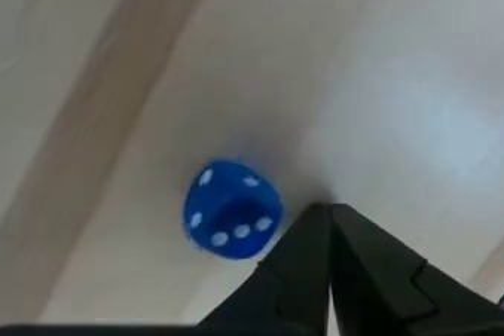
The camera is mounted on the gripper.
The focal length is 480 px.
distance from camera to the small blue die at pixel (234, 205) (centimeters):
8.8
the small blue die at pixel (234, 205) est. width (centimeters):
1.8
